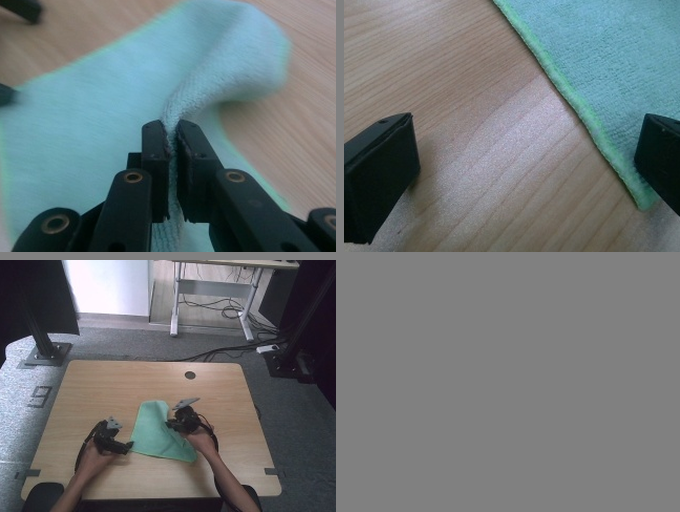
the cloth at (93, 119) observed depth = 17.1 cm
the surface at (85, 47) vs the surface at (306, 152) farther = the surface at (85, 47)
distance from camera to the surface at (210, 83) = 13.6 cm
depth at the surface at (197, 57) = 19.4 cm
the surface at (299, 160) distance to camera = 15.7 cm
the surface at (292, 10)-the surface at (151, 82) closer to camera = the surface at (151, 82)
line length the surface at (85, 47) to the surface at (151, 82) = 7.2 cm
